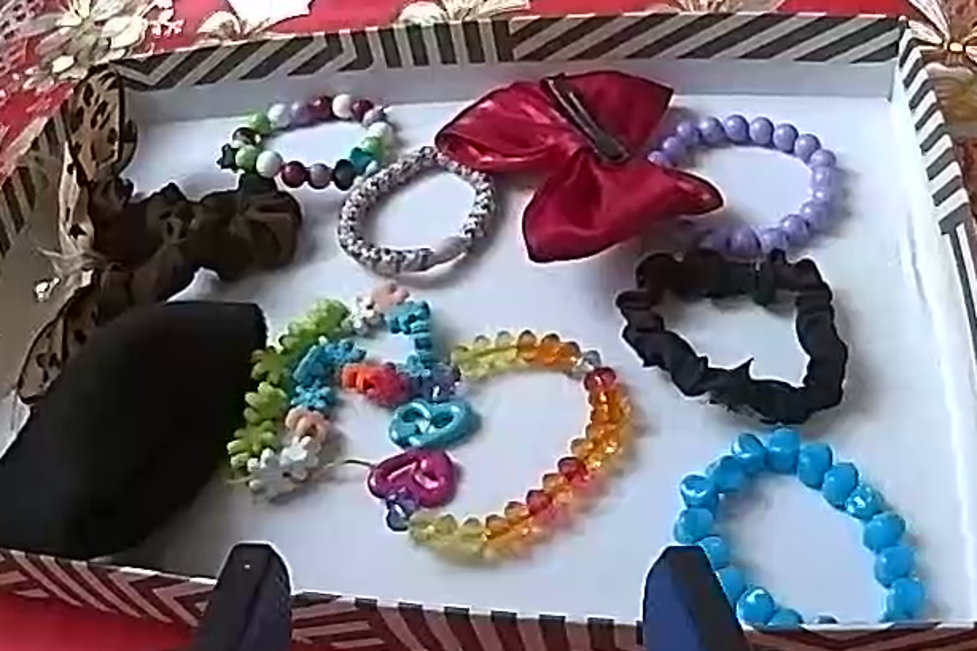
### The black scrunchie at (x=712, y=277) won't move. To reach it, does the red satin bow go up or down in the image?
Down.

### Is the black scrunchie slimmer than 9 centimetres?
Yes.

